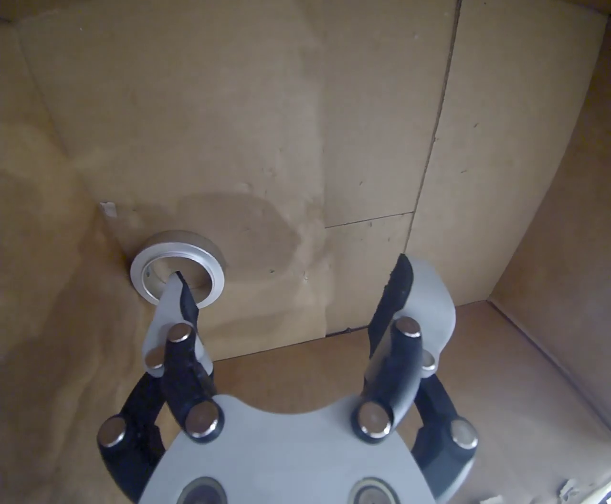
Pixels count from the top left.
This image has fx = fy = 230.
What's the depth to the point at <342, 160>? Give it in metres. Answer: 0.119 metres
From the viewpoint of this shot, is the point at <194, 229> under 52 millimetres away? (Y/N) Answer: N
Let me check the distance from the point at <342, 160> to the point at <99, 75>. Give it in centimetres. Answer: 10.9 centimetres
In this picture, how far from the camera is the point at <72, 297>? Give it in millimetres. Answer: 85 millimetres
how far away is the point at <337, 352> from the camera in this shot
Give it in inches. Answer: 7.8 inches
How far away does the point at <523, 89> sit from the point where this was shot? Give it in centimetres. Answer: 11.0 centimetres
